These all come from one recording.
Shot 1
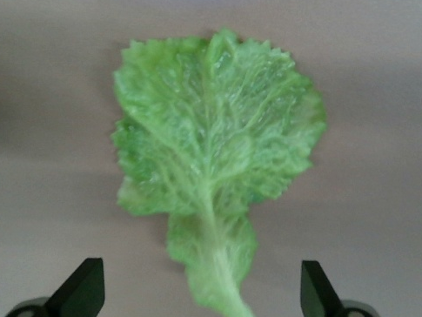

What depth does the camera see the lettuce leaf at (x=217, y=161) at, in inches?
7.1
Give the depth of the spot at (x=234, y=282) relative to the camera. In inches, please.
7.8
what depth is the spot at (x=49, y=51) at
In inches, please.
7.1
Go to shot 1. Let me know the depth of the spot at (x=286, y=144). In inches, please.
7.1
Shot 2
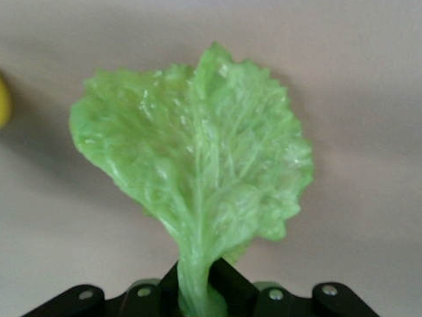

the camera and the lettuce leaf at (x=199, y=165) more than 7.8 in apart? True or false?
false
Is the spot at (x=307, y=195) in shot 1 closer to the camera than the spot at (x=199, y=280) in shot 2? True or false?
false
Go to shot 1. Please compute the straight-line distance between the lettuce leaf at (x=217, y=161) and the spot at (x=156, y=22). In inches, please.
3.1
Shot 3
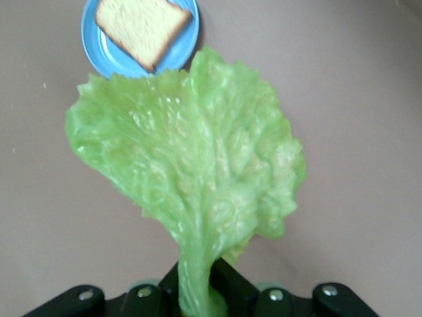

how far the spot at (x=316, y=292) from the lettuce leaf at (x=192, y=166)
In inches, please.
2.6
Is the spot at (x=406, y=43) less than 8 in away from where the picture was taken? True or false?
false
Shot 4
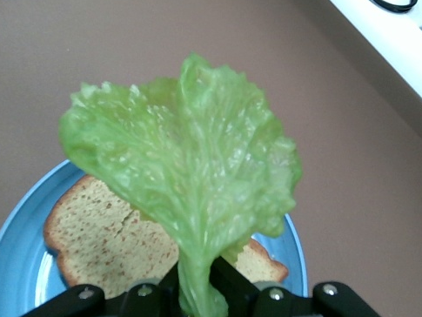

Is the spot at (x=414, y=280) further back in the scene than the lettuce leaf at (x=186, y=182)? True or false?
true
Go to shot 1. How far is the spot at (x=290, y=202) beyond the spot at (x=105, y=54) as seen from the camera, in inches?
1.5
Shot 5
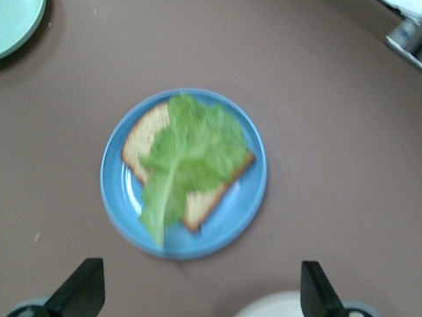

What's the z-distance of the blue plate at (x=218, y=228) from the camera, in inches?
15.4
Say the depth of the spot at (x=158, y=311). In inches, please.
15.3
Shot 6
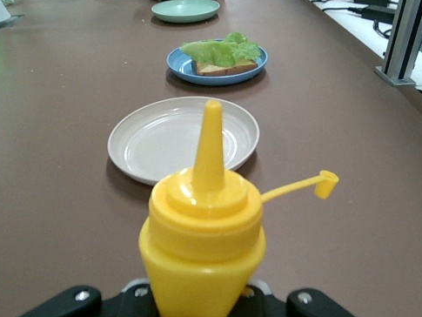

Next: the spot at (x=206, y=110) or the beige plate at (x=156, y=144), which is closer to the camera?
spot at (x=206, y=110)
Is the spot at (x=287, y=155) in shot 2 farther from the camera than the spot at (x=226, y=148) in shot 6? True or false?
false
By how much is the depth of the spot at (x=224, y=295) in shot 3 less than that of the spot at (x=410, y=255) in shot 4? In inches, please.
6.8
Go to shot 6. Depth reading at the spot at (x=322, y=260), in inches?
12.4
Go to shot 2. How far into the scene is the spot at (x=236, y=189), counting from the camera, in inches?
5.2
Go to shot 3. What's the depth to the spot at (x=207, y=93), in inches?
6.2
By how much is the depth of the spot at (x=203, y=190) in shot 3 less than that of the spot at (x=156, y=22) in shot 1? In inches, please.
1.4
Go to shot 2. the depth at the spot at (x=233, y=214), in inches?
5.1
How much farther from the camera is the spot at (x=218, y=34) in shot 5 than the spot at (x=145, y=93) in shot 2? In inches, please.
12.9
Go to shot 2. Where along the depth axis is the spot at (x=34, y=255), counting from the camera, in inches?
9.5
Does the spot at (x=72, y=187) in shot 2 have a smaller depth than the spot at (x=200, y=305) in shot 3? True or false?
false
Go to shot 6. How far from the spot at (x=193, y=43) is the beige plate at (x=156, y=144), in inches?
9.4
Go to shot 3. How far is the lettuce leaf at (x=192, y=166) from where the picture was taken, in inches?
5.5
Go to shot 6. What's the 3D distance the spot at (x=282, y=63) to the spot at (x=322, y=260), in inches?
18.6
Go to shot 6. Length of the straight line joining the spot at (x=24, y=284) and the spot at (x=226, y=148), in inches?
10.3
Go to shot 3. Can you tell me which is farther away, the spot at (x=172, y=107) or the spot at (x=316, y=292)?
spot at (x=172, y=107)
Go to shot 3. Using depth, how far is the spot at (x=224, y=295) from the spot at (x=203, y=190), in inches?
1.6
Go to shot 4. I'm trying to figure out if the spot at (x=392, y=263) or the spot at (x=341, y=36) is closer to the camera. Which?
spot at (x=392, y=263)
